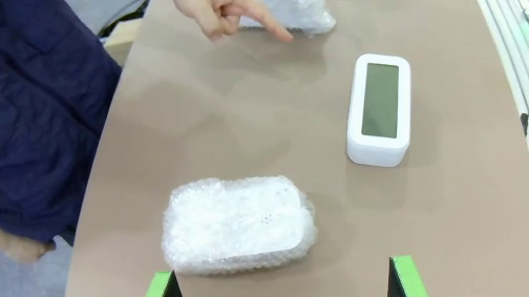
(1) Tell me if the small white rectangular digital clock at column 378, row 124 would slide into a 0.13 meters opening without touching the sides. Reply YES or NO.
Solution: YES
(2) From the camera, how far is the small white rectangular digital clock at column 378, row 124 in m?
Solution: 0.419 meters
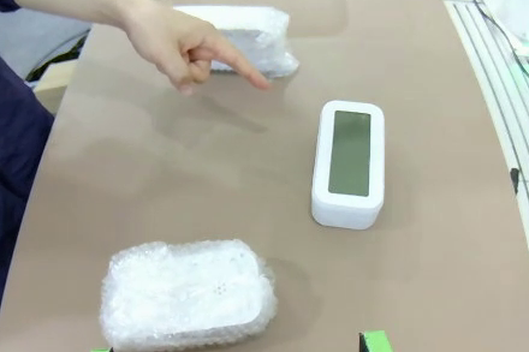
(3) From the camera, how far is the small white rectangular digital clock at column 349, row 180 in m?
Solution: 0.419 meters
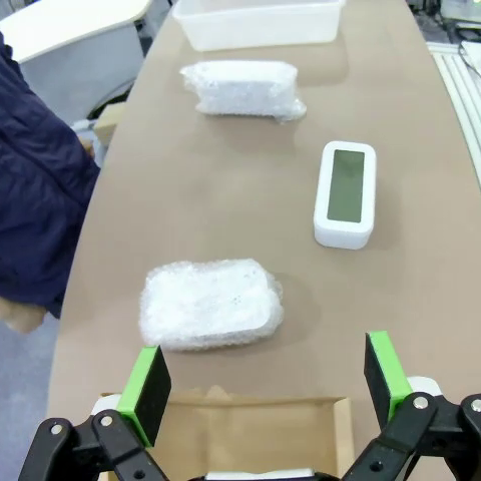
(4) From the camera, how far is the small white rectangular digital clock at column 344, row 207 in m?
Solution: 0.422 meters
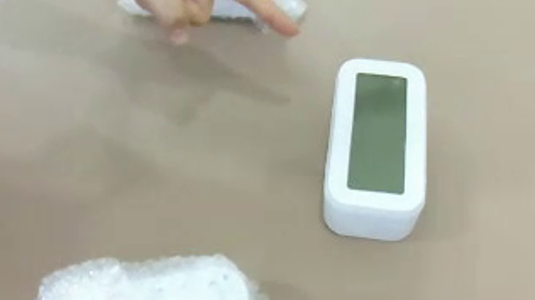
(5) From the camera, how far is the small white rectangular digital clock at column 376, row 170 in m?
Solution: 0.420 meters
